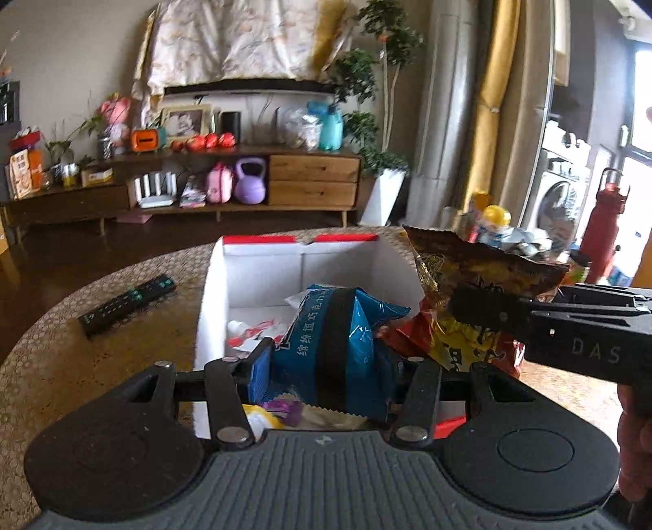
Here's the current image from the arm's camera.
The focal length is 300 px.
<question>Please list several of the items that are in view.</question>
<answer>Snack packets, a white box, a remote control, a cabinet, plants and a curtain.</answer>
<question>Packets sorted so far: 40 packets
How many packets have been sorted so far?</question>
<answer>40 packets.</answer>
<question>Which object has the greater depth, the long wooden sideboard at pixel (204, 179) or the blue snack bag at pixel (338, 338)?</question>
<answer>long wooden sideboard</answer>
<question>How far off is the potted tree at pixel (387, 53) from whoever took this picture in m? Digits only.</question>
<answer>1.40</answer>
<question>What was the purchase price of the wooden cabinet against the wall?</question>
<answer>The price of the cabinet cannot be determined from the photo.</answer>
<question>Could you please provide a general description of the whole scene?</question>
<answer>A black gripper is positioned over an open white box on a round table with a patterned covering, and a shiny blue packet sits between its jaws. Behind the table, a long wooden cabinet holds various ornaments and household items beneath a cloth-draped screen. Tall plants, a gold curtain and a bright area with a washing machine are visible towards the right.</answer>
